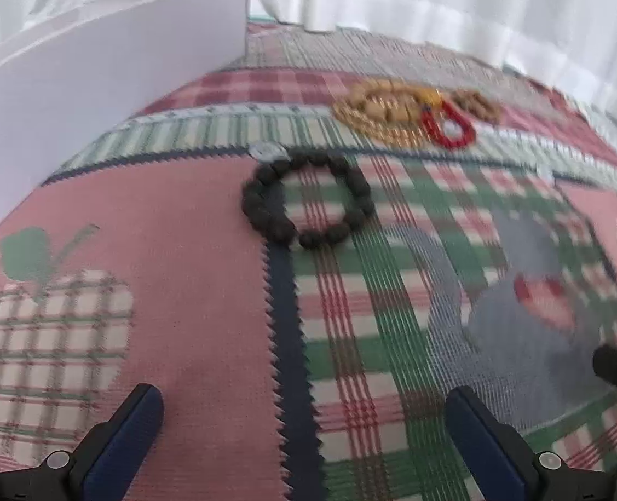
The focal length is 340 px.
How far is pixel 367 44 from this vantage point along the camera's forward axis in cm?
44.1

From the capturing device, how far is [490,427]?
0.245 feet

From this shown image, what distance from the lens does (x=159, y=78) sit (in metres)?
0.25

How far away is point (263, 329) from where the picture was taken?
0.422 ft

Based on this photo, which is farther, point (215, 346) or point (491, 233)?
point (491, 233)

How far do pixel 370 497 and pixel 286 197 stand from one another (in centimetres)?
14.9

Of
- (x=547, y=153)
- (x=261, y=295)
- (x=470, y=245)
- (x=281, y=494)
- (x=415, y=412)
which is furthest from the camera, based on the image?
(x=547, y=153)

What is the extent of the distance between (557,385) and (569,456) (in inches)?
1.42

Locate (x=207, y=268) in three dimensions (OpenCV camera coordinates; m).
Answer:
(-0.045, 0.008, 0.147)

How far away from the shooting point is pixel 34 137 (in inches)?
6.40

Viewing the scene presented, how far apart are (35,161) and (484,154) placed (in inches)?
13.51

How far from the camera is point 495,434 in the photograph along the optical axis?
2.80 inches

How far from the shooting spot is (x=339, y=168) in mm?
200

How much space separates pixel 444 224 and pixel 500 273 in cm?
4.3

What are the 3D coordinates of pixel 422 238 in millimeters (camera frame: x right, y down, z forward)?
(61, -7, 174)

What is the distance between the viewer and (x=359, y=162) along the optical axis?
0.702 ft

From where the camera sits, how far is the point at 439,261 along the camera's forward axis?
0.16 m

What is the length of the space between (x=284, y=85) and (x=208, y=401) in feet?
0.92

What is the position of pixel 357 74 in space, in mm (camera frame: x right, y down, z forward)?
(54, -197, 336)

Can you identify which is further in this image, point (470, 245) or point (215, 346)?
point (470, 245)

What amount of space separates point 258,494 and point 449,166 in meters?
0.23

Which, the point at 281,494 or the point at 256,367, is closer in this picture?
the point at 281,494

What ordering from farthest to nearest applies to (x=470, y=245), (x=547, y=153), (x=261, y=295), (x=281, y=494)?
(x=547, y=153) > (x=470, y=245) > (x=261, y=295) > (x=281, y=494)
